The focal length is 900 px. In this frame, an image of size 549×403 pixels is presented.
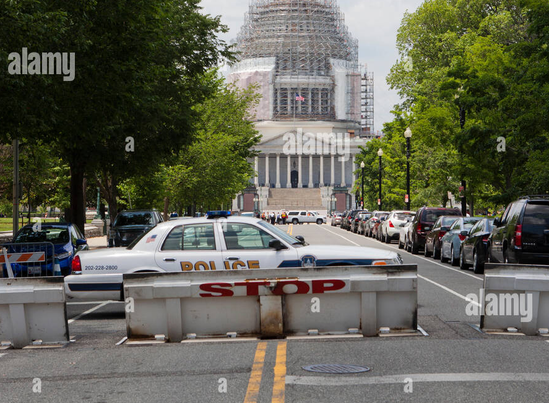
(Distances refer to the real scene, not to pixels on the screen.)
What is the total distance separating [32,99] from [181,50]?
14.1 m

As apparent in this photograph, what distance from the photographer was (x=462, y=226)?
92.1 ft

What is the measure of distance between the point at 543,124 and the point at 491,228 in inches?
335

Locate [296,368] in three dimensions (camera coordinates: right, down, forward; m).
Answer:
(0.24, 1.76, 9.50)

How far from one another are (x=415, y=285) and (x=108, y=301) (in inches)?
303

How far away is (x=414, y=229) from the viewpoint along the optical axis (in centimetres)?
3564

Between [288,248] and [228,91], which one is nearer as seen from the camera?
[288,248]

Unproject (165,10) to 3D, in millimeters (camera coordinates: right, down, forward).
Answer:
(-3502, -6143, 28862)

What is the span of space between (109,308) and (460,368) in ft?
29.9

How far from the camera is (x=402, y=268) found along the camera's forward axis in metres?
11.8

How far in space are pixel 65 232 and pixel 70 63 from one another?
434 cm

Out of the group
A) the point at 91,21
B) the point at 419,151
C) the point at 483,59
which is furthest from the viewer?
the point at 419,151

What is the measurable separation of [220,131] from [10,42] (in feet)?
148

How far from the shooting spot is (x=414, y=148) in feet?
194

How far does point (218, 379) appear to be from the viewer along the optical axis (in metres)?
9.04

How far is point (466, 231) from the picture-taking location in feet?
88.3

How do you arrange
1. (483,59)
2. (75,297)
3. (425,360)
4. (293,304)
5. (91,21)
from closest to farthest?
(425,360) → (293,304) → (75,297) → (91,21) → (483,59)

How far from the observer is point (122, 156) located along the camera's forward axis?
34048mm

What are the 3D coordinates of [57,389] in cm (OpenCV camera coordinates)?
(-209, 181, 882)

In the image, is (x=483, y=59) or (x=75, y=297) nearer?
(x=75, y=297)

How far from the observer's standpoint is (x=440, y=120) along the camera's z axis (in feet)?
150

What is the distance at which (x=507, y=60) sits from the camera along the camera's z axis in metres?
37.5

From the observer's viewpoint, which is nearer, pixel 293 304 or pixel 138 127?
pixel 293 304
